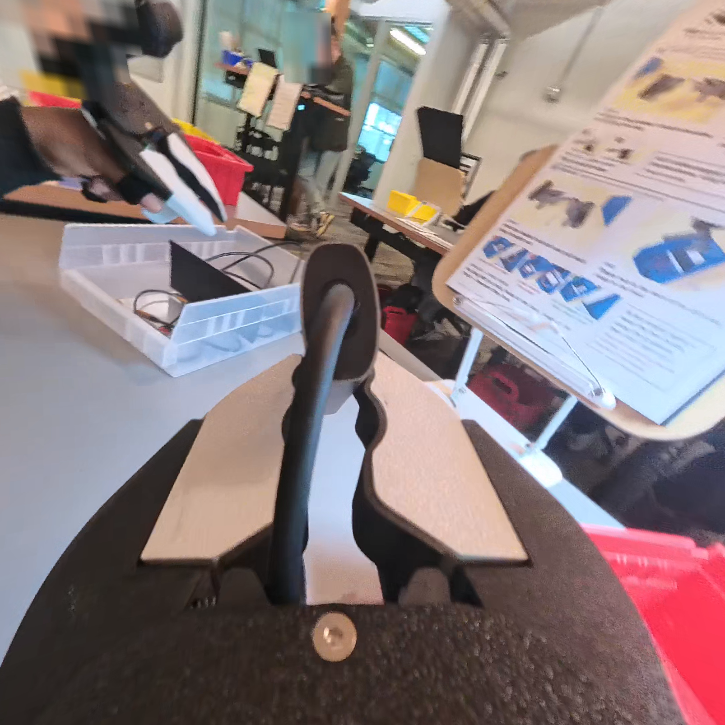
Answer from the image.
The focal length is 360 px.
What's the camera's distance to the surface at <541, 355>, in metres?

0.409 metres

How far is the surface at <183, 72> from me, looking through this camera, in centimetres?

461.3 centimetres

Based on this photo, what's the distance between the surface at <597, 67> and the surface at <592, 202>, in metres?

4.965 metres

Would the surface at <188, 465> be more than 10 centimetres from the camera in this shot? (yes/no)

No

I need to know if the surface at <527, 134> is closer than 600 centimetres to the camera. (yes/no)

Yes

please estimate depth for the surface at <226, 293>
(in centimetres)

51.5 centimetres

